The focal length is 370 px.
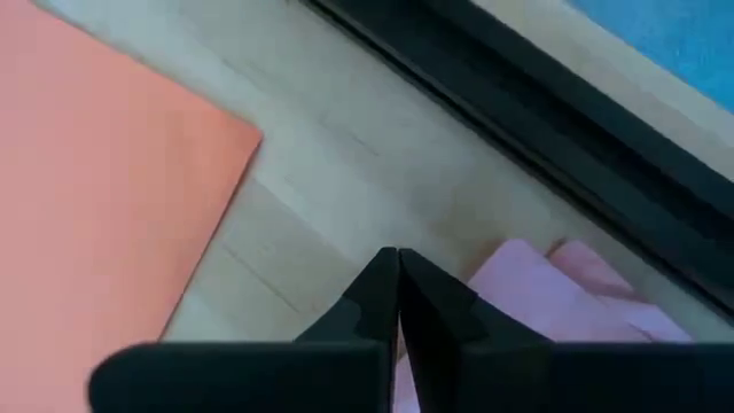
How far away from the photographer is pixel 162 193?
0.11 meters

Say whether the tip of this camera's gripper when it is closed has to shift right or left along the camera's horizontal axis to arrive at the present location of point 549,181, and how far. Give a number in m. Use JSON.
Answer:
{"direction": "right", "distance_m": 0.037}

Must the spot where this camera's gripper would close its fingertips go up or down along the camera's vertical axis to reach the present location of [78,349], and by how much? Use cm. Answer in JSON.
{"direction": "down", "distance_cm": 2.6}

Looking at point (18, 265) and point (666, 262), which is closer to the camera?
point (666, 262)

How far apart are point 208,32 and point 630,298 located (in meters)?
0.14

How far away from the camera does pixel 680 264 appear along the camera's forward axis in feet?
0.29

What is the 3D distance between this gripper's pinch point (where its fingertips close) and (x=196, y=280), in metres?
0.06

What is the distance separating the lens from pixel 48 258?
0.385 ft

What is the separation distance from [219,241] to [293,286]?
0.03 m

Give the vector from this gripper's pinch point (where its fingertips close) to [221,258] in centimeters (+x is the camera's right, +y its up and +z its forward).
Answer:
(-5.3, 0.3, 0.1)

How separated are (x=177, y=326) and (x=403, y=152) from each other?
85mm

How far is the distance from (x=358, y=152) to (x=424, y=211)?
0.081 ft

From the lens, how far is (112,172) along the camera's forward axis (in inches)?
4.52

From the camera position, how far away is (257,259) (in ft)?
0.35

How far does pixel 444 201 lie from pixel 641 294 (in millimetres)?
56

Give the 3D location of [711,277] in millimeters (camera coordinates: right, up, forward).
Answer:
(81, -17, 87)

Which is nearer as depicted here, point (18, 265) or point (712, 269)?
point (712, 269)

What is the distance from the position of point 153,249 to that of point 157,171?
0.94 inches

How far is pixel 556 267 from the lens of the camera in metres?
0.10

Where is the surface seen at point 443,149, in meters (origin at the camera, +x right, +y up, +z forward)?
(0.021, 0.015, 0.101)

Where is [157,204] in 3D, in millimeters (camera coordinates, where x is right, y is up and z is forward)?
(-63, 0, 113)

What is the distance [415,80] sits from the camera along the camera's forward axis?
0.10 m

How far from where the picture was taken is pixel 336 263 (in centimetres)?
10.5

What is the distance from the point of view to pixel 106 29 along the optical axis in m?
0.12
